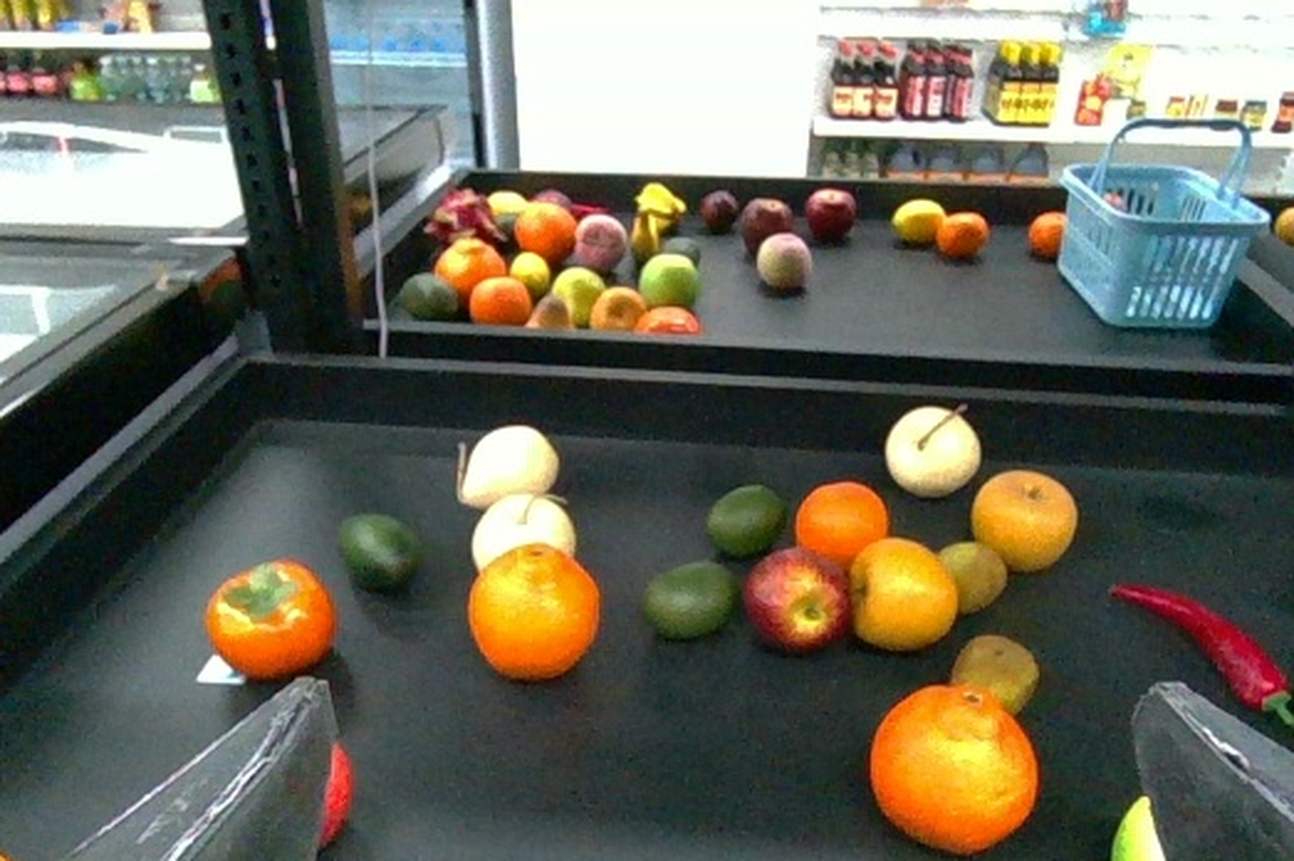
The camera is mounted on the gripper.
- What's the actual width across the red apple? A rough figure will do. Tell me briefly.
- Around 82mm, I'd say.
- Given the red chili and the small blue basket, return the one closer to the camera. Answer in a sentence.
- Pretty sure it's the red chili.
- Now find how far the small blue basket at (1161, 241) is from the red chili at (1203, 634). A rough figure will do. Tell me briefly.
- Looks like 954mm.
